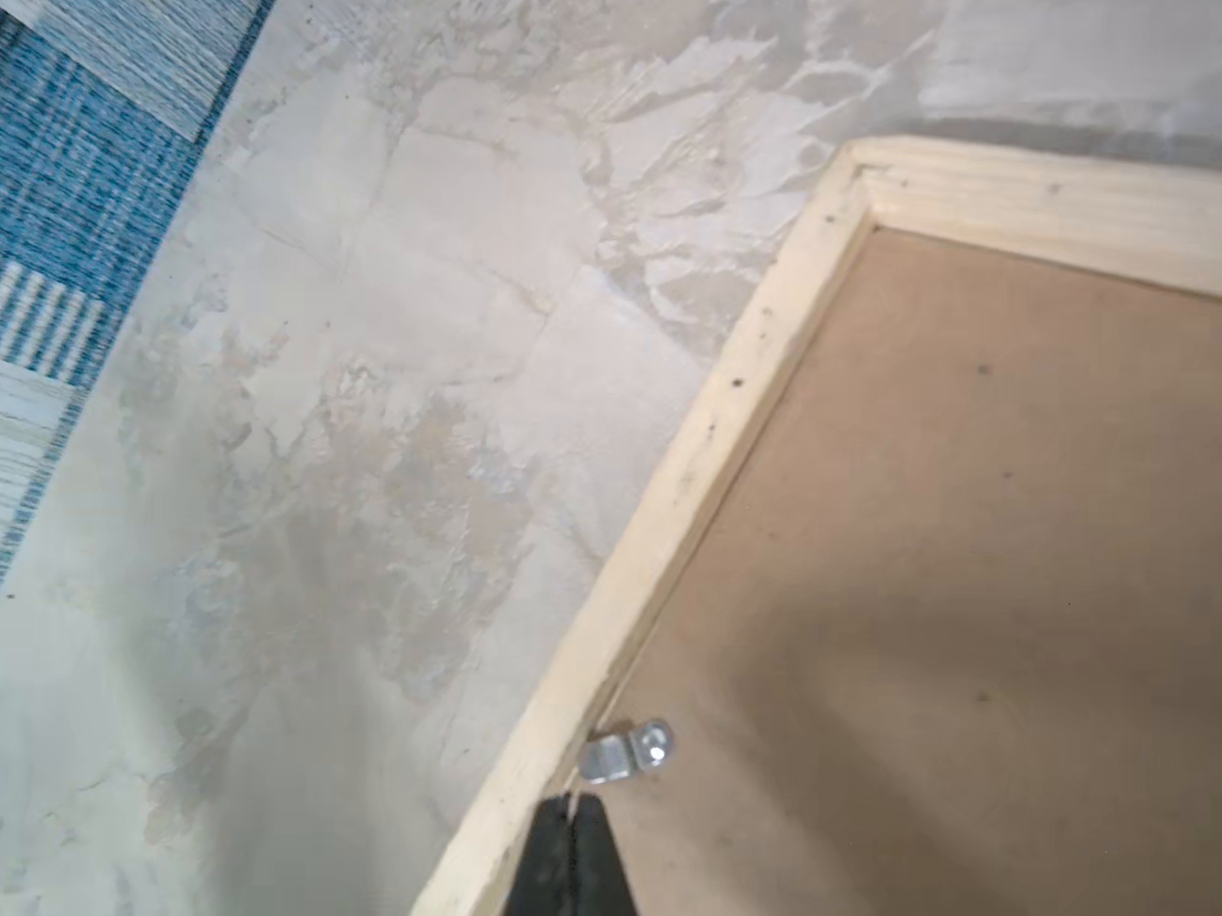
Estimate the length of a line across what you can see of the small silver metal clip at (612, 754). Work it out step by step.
Real size ≈ 2.3 cm
Edge pixels: (578, 763), (673, 741)
Apparent size = √((673 - 578)² + (763 - 741)²) = 98 px
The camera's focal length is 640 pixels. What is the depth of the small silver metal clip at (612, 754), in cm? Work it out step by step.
Depth = focal length × real size / apparent size = 640 × 2.3 / 98 = 15.0 cm
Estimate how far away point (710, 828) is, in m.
0.13
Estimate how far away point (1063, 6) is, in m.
0.14
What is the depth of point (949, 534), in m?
0.12
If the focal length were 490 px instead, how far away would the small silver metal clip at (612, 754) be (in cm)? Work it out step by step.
Depth = focal length × real size / apparent size = 490 × 2.3 / 98 = 11.5 cm
